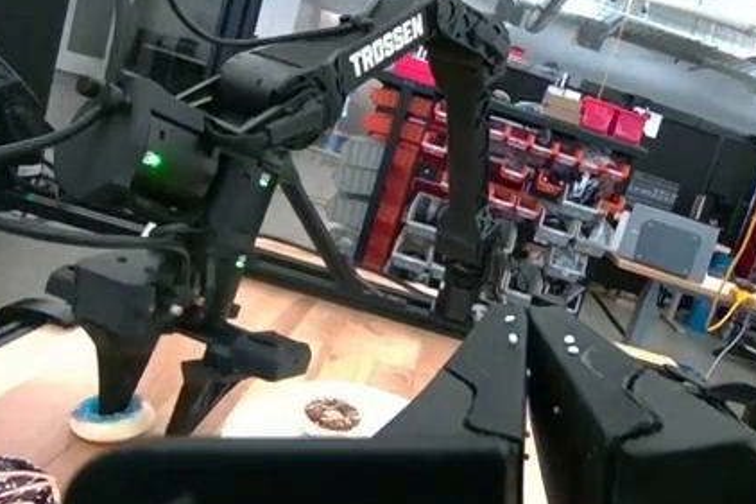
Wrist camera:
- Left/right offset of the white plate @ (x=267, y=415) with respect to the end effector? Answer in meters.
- Left by 0.164 meters
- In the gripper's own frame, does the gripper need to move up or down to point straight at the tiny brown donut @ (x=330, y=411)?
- Down
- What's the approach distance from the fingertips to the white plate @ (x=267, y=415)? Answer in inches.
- 10.5 inches
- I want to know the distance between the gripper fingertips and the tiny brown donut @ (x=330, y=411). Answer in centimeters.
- 39.9 centimeters
